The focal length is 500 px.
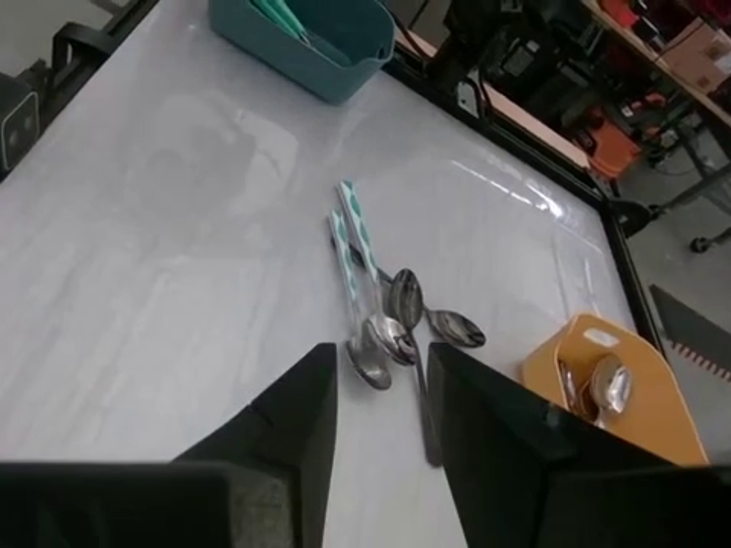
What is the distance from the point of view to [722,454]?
2.56 metres

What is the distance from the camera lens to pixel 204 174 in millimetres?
408

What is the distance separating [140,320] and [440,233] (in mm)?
347

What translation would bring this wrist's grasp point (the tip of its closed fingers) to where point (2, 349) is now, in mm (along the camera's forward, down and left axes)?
(149, 23, 205)

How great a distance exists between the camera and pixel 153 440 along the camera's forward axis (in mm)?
280

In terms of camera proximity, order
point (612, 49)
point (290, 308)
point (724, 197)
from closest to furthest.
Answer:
point (290, 308), point (612, 49), point (724, 197)

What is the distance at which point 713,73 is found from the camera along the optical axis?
304.8 cm

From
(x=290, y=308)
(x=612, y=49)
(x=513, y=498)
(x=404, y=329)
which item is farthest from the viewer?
(x=612, y=49)

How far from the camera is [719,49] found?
2.95 metres

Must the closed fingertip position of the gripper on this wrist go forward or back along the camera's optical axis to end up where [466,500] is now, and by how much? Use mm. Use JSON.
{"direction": "back", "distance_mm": 26}

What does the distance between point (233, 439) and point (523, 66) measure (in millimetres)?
3287

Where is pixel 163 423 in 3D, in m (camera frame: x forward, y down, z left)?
(0.288, 0.090, 0.122)

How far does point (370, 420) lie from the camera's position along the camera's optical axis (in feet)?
1.23

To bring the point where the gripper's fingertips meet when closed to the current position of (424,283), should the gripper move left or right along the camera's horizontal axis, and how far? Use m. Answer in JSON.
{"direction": "right", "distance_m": 0.054}

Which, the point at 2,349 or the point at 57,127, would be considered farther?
the point at 57,127

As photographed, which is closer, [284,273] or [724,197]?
[284,273]

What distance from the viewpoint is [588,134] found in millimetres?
3185

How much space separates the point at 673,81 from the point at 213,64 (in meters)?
3.44

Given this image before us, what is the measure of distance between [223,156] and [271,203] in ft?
0.20

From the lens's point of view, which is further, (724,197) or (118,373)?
(724,197)

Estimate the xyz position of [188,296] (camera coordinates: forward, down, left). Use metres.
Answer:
(0.341, 0.016, 0.126)

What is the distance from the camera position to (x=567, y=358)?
0.52 m

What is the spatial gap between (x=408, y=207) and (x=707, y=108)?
3637mm

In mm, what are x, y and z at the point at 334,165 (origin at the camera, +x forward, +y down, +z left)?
(516, -114, 33)

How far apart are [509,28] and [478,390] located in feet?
2.33

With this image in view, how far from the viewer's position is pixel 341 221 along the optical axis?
0.47 m

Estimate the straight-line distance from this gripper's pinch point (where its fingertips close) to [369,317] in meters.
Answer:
0.31
